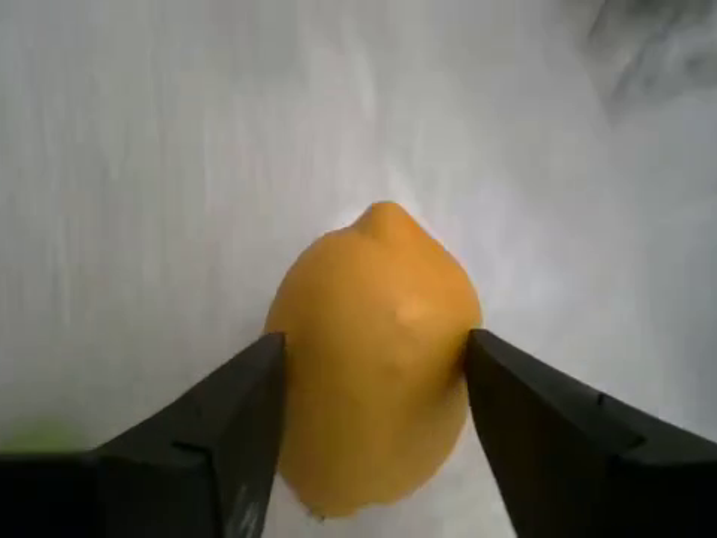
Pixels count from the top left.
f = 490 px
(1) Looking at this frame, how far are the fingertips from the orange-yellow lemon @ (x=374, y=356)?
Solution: ~0.006m
